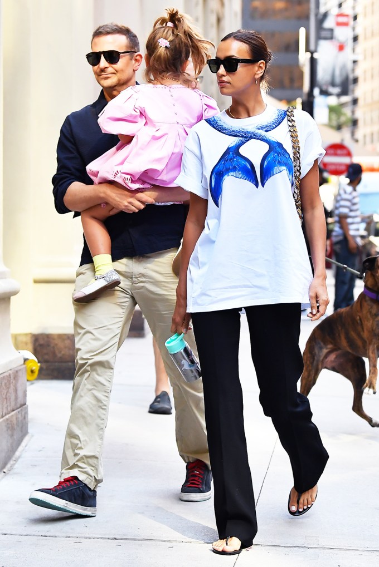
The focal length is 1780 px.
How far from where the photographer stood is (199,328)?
728 centimetres

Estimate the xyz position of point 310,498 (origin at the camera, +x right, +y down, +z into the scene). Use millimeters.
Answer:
(545, 973, 8039)

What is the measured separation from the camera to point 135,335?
69.6 feet

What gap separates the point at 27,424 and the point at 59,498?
10.9ft

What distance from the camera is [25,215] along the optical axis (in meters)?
14.8

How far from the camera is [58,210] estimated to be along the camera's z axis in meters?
8.73

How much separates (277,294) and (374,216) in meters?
49.3

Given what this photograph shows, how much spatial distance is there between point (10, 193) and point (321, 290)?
7.71m

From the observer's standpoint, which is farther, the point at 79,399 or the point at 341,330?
the point at 341,330

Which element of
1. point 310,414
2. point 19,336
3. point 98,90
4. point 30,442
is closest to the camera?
point 310,414

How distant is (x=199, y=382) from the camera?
8727 millimetres

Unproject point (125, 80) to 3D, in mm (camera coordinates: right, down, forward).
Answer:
(-312, -992, 8711)

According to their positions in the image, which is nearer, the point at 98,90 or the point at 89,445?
the point at 89,445

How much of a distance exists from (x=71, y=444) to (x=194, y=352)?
99cm

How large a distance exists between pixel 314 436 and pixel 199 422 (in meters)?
1.14

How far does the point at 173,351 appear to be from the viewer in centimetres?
764

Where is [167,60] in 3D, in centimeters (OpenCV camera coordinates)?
(-10, -104, 830)

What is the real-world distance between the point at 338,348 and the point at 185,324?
12.5 feet

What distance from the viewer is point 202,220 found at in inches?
294

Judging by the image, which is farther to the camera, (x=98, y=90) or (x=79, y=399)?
(x=98, y=90)

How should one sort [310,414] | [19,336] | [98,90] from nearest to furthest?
[310,414] < [19,336] < [98,90]

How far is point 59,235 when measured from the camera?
15.1 metres

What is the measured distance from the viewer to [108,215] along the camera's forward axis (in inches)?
330
